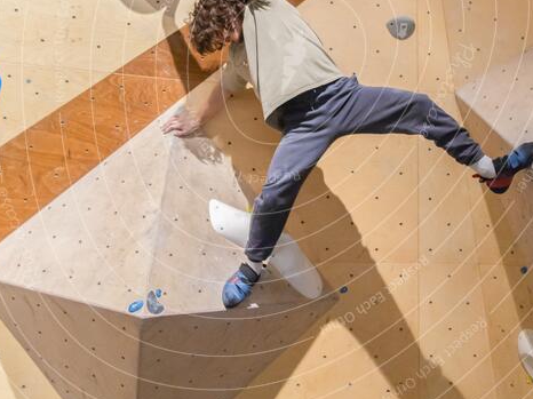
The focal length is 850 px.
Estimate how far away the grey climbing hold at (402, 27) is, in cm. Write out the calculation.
Endpoints: (386, 27), (415, 27)
Real span ≈ 14.1 cm
Span in the image = 415 - 386 = 29 px
Depth = focal length * real span / span in the image = 850 * 14.1 / 29 = 413.3 cm
